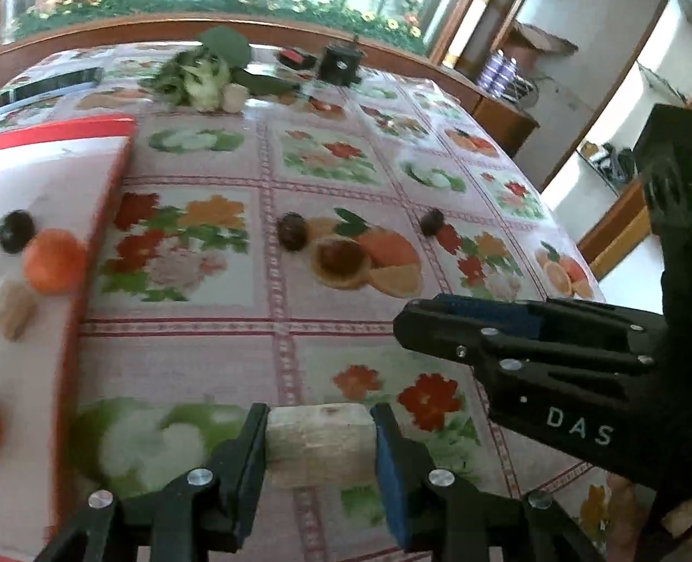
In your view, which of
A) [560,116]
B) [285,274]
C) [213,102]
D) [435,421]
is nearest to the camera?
[435,421]

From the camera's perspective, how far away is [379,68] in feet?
3.851

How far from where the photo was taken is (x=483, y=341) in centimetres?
11.1

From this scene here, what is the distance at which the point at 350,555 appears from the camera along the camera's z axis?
0.357 ft

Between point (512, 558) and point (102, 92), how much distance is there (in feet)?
1.639

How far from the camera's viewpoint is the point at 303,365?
16.3 cm

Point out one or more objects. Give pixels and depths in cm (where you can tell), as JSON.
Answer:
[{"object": "flat dark slab", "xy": [48, 85]}, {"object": "red-rimmed tray", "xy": [102, 220], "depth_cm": 15.4}, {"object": "dark fruit", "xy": [14, 231]}]

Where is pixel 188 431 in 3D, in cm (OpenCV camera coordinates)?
(-6.7, 6.3, 12.3)

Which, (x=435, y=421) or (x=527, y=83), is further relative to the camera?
(x=527, y=83)

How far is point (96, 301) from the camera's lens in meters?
0.142

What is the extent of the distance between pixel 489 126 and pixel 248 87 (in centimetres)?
135.1

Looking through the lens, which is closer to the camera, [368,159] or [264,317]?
[264,317]

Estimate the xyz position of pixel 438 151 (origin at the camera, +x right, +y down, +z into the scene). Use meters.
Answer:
(0.118, -0.165, 0.398)

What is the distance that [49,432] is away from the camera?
0.306 feet

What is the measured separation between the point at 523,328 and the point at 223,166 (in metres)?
0.230

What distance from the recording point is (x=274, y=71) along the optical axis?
43.6 cm

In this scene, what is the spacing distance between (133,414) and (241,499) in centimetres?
8.6

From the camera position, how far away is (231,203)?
0.218 metres
